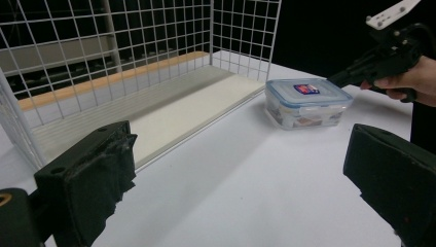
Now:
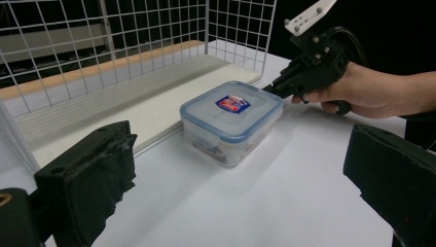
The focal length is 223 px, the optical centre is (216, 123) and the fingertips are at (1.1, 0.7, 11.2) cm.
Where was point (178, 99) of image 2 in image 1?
[185, 110]
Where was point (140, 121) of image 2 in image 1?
[148, 132]
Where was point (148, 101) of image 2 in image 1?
[156, 112]
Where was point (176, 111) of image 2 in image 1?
[183, 122]
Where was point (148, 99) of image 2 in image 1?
[156, 110]
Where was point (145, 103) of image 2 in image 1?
[153, 114]
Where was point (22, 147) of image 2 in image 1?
[40, 159]
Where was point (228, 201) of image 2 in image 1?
[237, 208]
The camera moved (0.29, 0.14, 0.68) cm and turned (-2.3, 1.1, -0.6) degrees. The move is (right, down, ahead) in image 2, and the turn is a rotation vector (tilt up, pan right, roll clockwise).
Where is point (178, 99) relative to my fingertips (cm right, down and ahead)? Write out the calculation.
Match in image 1: (185, 110)
Lens distortion: small
Without the rotation = (185, 110) rotated by (2.3, -1.1, 0.6) degrees = (181, 101)
Disparity in x = 181 - 178 = 3 px, too small to triangulate
Estimated depth: about 35.3 cm
Right of the camera = (x - centre x) * depth / focal length = (178 - 216) * 35.3 / 223 = -6.0 cm
Down from the camera = (y - centre y) * depth / focal length = (99 - 123) * 35.3 / 223 = -3.8 cm
From the fingertips = (right, down, depth) - fingertips = (-6.0, -3.8, 35.3) - (1.1, 0.7, 11.2) = (-7.1, -4.5, 24.1) cm
Between the fingers? no
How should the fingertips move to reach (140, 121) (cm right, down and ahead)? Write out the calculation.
Match in image 1: (148, 132)
Lens distortion: small
Without the rotation = (148, 132) rotated by (2.3, -1.1, 0.6) degrees = (143, 122)
Disparity in x = 143 - 140 = 3 px, too small to triangulate
Estimated depth: about 29.8 cm
Right of the camera = (x - centre x) * depth / focal length = (140 - 216) * 29.8 / 223 = -10.2 cm
Down from the camera = (y - centre y) * depth / focal length = (121 - 123) * 29.8 / 223 = -0.3 cm
From the fingertips = (right, down, depth) - fingertips = (-10.2, -0.3, 29.8) - (1.1, 0.7, 11.2) = (-11.3, -1.0, 18.6) cm
Between the fingers? no
